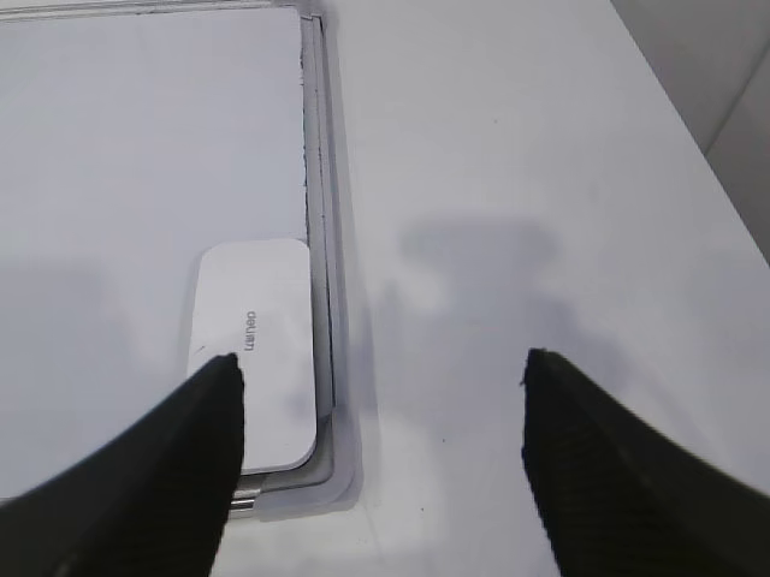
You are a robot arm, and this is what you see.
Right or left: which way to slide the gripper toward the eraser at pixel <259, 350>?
left
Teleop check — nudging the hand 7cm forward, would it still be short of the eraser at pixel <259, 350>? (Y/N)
Y.
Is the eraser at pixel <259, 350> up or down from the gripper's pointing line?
Down.
